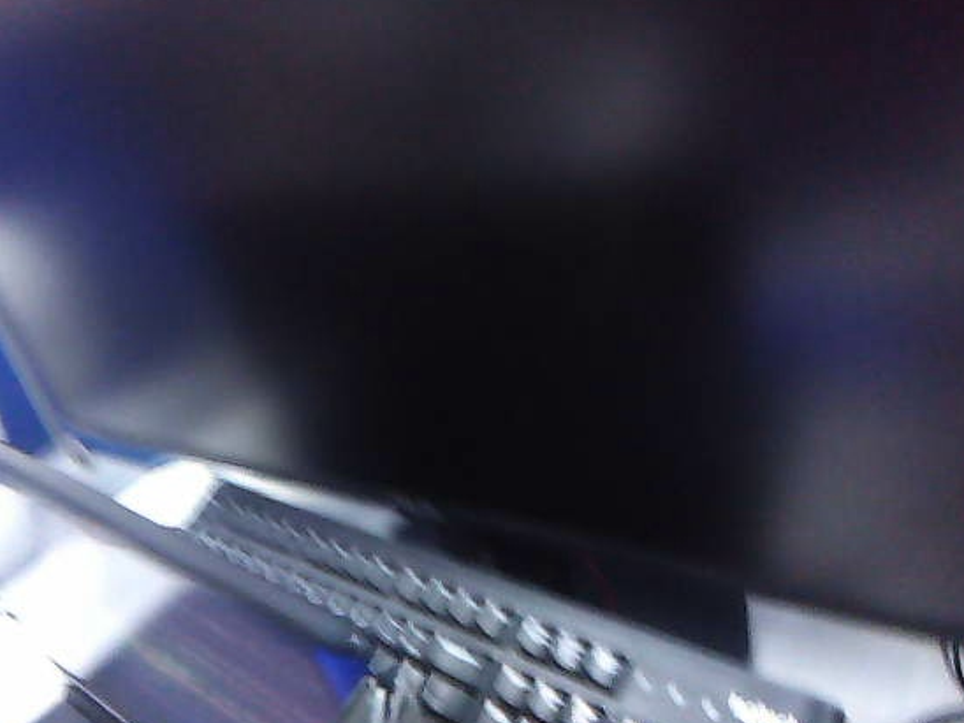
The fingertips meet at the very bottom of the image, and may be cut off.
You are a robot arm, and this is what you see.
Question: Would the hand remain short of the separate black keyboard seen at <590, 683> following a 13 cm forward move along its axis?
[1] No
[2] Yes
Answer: 2

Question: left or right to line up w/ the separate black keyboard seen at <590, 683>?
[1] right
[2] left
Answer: 1

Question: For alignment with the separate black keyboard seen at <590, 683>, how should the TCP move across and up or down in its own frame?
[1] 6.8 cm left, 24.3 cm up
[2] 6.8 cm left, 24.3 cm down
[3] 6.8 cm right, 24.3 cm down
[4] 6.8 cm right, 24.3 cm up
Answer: 3

